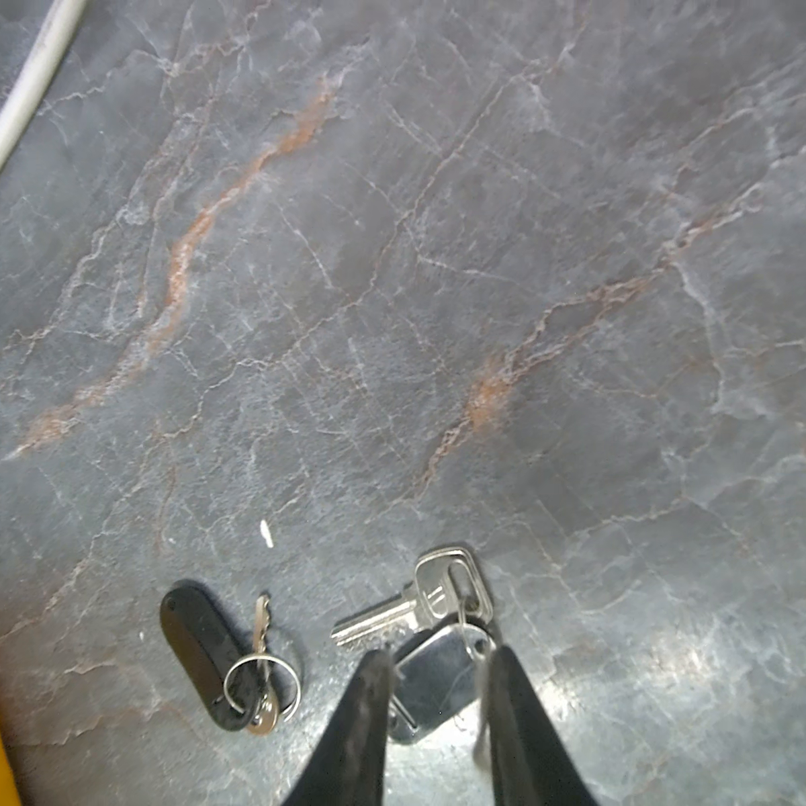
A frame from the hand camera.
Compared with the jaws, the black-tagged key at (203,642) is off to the left.
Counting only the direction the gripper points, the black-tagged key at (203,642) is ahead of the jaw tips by 3.9 centimetres.
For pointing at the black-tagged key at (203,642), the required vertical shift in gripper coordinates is down.
